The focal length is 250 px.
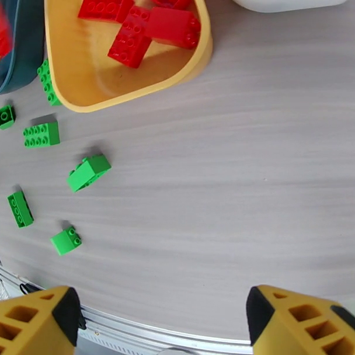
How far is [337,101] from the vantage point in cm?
18.0

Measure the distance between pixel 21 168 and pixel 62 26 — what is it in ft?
0.856

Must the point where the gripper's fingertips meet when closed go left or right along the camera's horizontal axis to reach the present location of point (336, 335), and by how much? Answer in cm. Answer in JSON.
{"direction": "right", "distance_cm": 4.9}

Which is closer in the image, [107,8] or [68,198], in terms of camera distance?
[107,8]

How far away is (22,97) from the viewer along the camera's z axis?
0.323m

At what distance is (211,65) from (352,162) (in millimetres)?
166

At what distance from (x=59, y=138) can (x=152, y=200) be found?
6.27 inches

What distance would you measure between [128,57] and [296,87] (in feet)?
0.533

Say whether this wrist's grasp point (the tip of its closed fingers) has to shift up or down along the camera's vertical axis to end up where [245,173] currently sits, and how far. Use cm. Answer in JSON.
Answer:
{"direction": "up", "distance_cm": 5.4}

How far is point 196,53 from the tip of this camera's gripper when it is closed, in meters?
0.153

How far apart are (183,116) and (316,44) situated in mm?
155

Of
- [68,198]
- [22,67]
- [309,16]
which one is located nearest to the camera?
[309,16]

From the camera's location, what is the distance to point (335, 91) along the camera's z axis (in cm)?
17.8

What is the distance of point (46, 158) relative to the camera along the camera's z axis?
33.0 centimetres

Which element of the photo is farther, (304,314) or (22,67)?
(22,67)

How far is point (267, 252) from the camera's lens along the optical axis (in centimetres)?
24.3

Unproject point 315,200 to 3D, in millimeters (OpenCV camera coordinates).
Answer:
(135, 22, 212)

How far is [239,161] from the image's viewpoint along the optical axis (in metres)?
0.232

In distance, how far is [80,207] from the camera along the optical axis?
1.069 ft

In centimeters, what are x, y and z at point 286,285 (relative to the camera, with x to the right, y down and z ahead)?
(12.8, 12.4, 24.4)

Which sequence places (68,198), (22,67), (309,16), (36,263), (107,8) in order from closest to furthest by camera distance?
(309,16), (107,8), (22,67), (68,198), (36,263)

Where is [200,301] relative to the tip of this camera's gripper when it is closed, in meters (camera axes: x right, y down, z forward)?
(0.033, 0.113, 0.204)

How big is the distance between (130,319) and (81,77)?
0.368 m

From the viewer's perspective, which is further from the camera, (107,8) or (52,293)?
(107,8)

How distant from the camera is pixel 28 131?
302 mm

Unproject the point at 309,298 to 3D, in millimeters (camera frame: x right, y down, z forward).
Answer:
(48, 44, 71)

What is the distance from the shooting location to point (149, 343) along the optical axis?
0.361m
